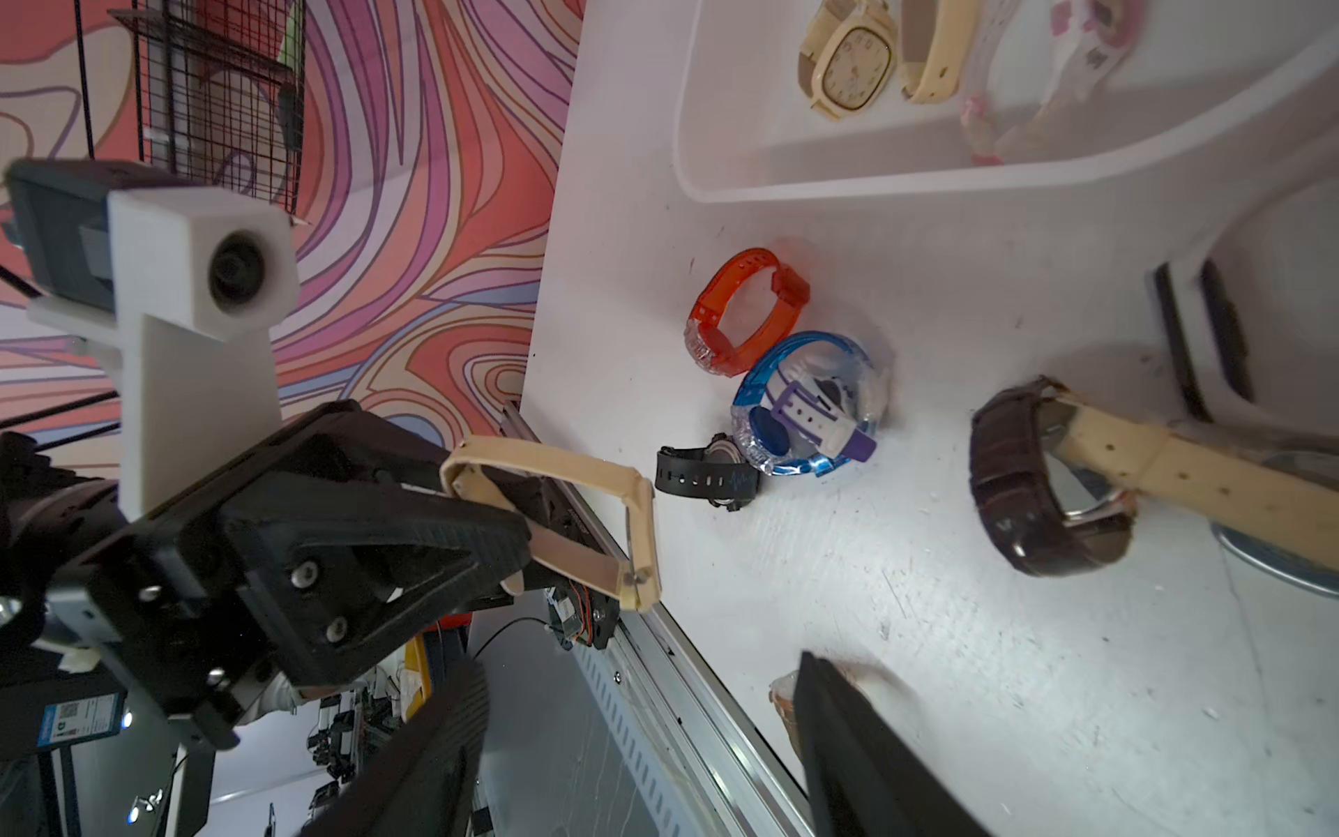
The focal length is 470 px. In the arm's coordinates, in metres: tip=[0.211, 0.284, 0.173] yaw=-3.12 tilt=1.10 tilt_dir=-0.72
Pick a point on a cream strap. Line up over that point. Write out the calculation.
Cream strap: at (936, 30)
Where the gripper would land: (995, 600)
Offset right in the picture ≈ 0.015 m (measured in the arm's xy plane; from this camera angle, the point appears left of the landing spot)
Offset up in the picture ≈ 0.219 m
Picture right, in the arm's axes = (cos(yaw), sin(yaw)) = (cos(-3.12), sin(-3.12)) = (-1.000, -0.022)
Picture up, in the arm's axes = (-sin(yaw), cos(yaw)) = (0.022, -1.000)
Move = offset right * picture right + offset up * picture up = 0.015 * (-1.000, -0.022) + 0.219 * (0.022, -1.000) = (-0.010, -0.219) m
New position = tip + move = (0.211, 0.284) + (-0.010, -0.219) = (0.201, 0.065) m
Length of the move = sqrt((-0.010)^2 + (-0.219)^2) = 0.219 m
Lined up before moving (within 0.02 m)? 0.219 >= 0.02, so no
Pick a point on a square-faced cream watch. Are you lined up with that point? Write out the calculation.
Square-faced cream watch: at (848, 54)
Where the gripper would land: (995, 600)
Offset right in the picture ≈ -0.024 m
Offset up in the picture ≈ 0.240 m
Picture right, in the arm's axes = (cos(yaw), sin(yaw)) = (cos(-3.12), sin(-3.12)) = (-1.000, -0.022)
Picture up, in the arm's axes = (-sin(yaw), cos(yaw)) = (0.022, -1.000)
Move = offset right * picture right + offset up * picture up = -0.024 * (-1.000, -0.022) + 0.240 * (0.022, -1.000) = (0.029, -0.239) m
New position = tip + move = (0.211, 0.284) + (0.029, -0.239) = (0.240, 0.045) m
Length of the move = sqrt(0.029^2 + (-0.239)^2) = 0.241 m
Lined up (within 0.02 m)? 0.241 >= 0.02, so no
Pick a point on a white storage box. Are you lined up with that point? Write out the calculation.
White storage box: at (1201, 88)
Where the gripper would land: (995, 600)
Offset right in the picture ≈ 0.076 m
Offset up in the picture ≈ 0.154 m
Picture right, in the arm's axes = (cos(yaw), sin(yaw)) = (cos(-3.12), sin(-3.12)) = (-1.000, -0.022)
Picture up, in the arm's axes = (-sin(yaw), cos(yaw)) = (0.022, -1.000)
Move = offset right * picture right + offset up * picture up = 0.076 * (-1.000, -0.022) + 0.154 * (0.022, -1.000) = (-0.073, -0.156) m
New position = tip + move = (0.211, 0.284) + (-0.073, -0.156) = (0.138, 0.128) m
Length of the move = sqrt((-0.073)^2 + (-0.156)^2) = 0.172 m
Lined up (within 0.02 m)? 0.172 >= 0.02, so no
